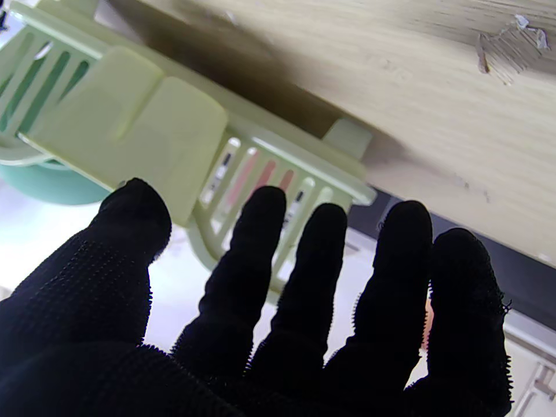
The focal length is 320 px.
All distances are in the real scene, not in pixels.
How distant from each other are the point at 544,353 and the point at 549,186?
0.431 meters

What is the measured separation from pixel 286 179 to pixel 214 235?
0.088 m

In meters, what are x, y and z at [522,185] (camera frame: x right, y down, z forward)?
(0.199, -0.019, 0.260)

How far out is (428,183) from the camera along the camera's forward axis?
1.277 feet

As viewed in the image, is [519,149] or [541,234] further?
[541,234]

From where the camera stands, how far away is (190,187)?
0.260 meters

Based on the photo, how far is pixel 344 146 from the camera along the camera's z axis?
0.321m

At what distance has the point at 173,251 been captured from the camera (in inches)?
33.17

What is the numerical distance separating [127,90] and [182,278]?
661 millimetres

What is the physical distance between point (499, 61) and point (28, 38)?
0.401 meters

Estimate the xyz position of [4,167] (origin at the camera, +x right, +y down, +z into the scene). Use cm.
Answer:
(-26.6, -4.0, 30.2)

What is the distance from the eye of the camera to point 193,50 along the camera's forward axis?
1.169 feet

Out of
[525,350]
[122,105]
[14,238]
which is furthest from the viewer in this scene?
[14,238]

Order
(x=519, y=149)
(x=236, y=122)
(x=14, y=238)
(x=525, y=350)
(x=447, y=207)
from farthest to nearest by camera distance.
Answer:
(x=14, y=238) > (x=525, y=350) > (x=447, y=207) > (x=236, y=122) > (x=519, y=149)

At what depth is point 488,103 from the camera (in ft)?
0.592

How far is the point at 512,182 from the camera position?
0.878ft

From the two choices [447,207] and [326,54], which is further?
[447,207]

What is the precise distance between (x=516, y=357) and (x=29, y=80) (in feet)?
2.526

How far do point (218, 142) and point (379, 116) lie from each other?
140 mm

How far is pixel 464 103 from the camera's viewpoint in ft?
0.630

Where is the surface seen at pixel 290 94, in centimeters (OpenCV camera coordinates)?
(1.3, -12.0, 33.7)

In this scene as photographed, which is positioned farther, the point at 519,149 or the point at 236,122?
the point at 236,122

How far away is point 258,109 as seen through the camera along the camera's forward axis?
1.020 feet
